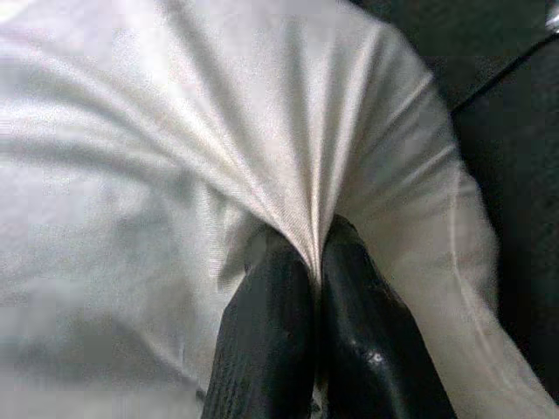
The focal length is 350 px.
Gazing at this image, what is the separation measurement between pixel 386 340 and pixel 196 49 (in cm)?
9.5

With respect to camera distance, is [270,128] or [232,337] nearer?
[232,337]

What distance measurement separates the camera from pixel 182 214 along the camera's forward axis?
10.6cm

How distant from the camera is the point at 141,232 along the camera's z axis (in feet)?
0.354

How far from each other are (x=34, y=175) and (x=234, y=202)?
0.220 ft

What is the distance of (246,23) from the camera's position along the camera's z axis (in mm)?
114

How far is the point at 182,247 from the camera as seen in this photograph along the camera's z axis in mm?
108

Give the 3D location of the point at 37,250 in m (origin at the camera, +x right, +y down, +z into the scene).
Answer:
(-0.074, 0.013, 0.109)

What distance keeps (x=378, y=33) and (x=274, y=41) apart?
48 mm

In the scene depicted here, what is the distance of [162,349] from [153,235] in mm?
35

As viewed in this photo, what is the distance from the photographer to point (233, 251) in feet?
0.328

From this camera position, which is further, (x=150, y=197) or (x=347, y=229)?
(x=150, y=197)

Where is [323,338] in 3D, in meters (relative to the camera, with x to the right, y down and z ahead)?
(0.008, 0.025, 0.068)

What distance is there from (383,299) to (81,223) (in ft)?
0.299

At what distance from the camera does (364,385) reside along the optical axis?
59mm

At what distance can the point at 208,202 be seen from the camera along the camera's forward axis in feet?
0.334

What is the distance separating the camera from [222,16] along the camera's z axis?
11.4 centimetres

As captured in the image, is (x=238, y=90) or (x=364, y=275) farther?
(x=238, y=90)

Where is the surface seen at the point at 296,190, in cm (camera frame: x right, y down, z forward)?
(0.4, -0.4, 8.5)

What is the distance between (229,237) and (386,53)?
0.093 metres

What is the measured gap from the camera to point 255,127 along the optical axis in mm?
97
